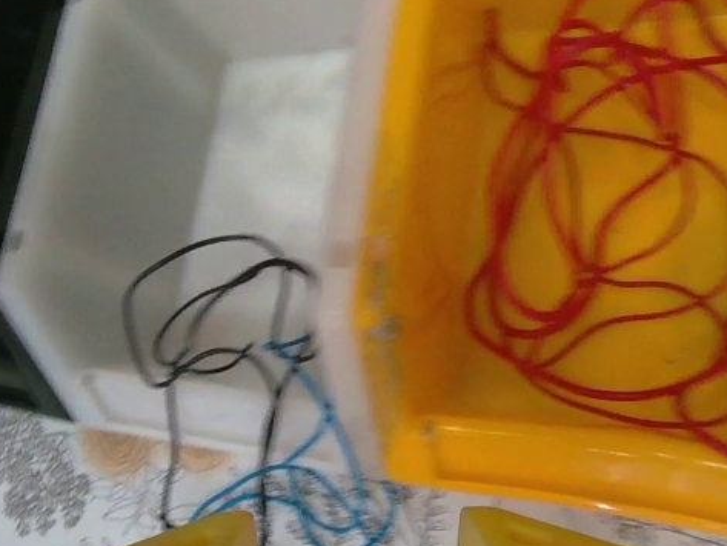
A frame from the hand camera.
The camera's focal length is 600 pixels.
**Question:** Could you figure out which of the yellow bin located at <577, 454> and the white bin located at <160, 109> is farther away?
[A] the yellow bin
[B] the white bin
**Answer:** B

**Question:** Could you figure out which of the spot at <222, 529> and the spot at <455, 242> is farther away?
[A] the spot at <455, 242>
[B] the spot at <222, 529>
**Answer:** A

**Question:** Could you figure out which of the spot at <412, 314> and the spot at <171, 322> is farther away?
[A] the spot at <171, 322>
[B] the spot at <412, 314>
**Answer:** A

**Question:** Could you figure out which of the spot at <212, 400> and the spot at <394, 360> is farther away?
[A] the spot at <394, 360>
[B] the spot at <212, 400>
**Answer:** B

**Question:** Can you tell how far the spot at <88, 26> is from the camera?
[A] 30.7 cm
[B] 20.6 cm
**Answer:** B

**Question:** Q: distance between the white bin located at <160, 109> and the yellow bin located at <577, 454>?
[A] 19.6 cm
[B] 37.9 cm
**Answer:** A

